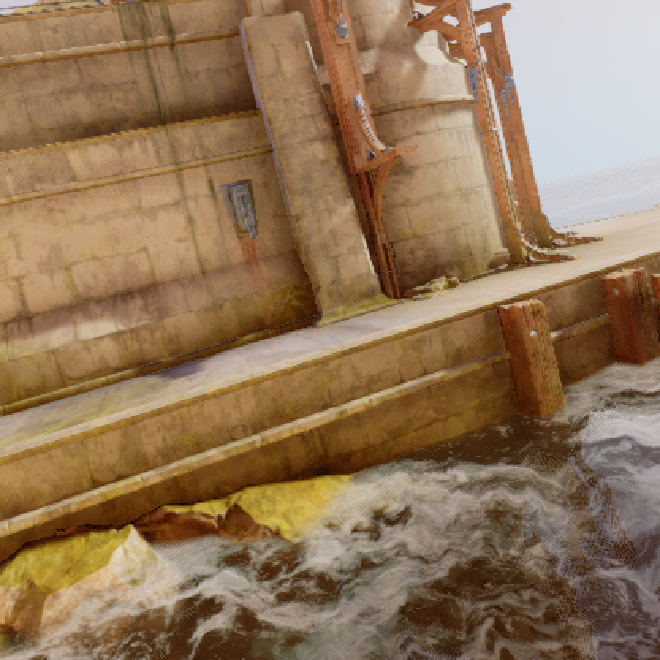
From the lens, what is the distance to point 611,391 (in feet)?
25.3

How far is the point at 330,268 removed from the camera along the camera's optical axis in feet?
27.6

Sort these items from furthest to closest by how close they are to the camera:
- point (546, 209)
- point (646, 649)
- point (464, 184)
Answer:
point (546, 209), point (464, 184), point (646, 649)

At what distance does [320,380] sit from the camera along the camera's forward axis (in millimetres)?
6213

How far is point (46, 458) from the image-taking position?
5272 millimetres

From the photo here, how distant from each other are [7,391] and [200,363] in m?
2.81

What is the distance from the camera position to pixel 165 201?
8001 mm

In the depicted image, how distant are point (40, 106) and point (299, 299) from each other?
5177 mm

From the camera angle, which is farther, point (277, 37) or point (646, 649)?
point (277, 37)

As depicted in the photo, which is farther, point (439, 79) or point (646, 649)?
point (439, 79)

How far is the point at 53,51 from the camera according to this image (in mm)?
7253

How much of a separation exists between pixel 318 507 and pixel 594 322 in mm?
4579

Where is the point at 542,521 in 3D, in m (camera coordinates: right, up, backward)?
(2.44, -2.19, -6.36)

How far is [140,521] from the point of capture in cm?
562

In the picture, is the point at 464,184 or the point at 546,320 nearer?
the point at 546,320

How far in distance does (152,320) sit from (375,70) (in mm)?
5797

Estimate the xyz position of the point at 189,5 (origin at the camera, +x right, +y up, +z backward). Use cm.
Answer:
(-240, 553, -796)

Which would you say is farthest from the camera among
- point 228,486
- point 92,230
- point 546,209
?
point 546,209

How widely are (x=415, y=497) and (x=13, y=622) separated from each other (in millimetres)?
4259

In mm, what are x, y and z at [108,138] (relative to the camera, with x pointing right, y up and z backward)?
(-3546, 3066, -7583)

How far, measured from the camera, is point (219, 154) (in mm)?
8206

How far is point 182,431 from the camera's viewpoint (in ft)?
18.8

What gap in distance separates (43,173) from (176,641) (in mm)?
6563
